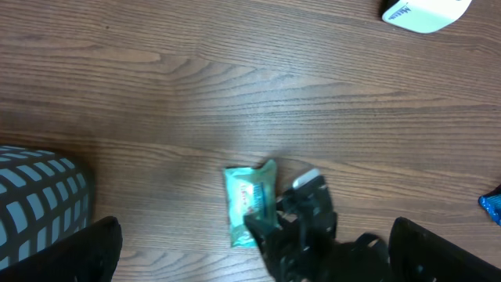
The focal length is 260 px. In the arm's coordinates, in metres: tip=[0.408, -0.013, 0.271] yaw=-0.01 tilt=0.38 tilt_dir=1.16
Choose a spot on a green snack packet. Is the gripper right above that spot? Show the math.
Green snack packet: pixel (249, 181)
Spot straight below the gripper: (222, 144)
Error right in the picture: about 0.036 m
Error up in the picture: about -0.050 m
Picture right, in the arm's axes = (cos(yaw), sin(yaw)) = (cos(-0.01), sin(-0.01)) = (1.000, -0.010)
Picture up, in the arm's axes = (-sin(yaw), cos(yaw)) = (0.010, 1.000)
Move = error right * picture right + error up * picture up = 0.036 * (1.000, -0.010) + (-0.050) * (0.010, 1.000) = (0.035, -0.050) m
New position = tip + move = (0.408, -0.013) + (0.035, -0.050) = (0.443, -0.063) m
Distance to move = sqrt(0.035^2 + (-0.050)^2) = 0.061 m
Lined up (within 0.02 m)? 0.061 >= 0.02, so no
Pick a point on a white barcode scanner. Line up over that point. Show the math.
White barcode scanner: pixel (423, 16)
Spot straight below the gripper: (222, 144)
Error right in the picture: about 0.268 m
Error up in the picture: about 0.179 m
Picture right, in the arm's axes = (cos(yaw), sin(yaw)) = (cos(-0.01), sin(-0.01)) = (1.000, -0.010)
Picture up, in the arm's axes = (-sin(yaw), cos(yaw)) = (0.010, 1.000)
Move = error right * picture right + error up * picture up = 0.268 * (1.000, -0.010) + 0.179 * (0.010, 1.000) = (0.270, 0.176) m
New position = tip + move = (0.408, -0.013) + (0.270, 0.176) = (0.678, 0.163) m
Distance to move = sqrt(0.270^2 + 0.176^2) = 0.322 m
Already lined up (within 0.02 m)? 0.322 >= 0.02, so no
